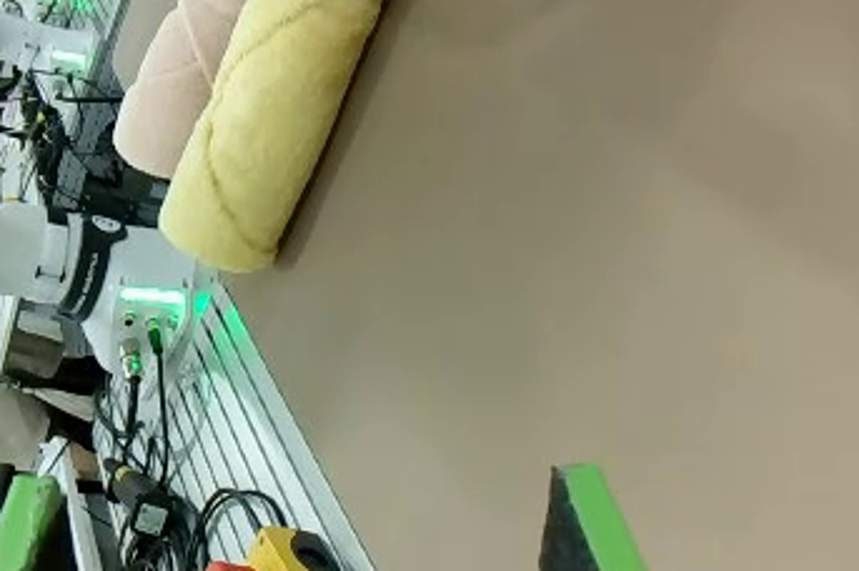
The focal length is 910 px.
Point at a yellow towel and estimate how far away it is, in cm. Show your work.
Pixel: (309, 16)
Edges: (222, 68), (336, 114)
Span in pixels = sqrt((336 - 222)^2 + (114 - 68)^2) = 123 px
True span ≈ 7.4 cm
Depth = focal length * true span / span in pixels = 910 * 7.4 / 123 = 54.7 cm
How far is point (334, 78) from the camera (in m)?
0.529
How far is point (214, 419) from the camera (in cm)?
96.8
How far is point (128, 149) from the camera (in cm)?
70.3
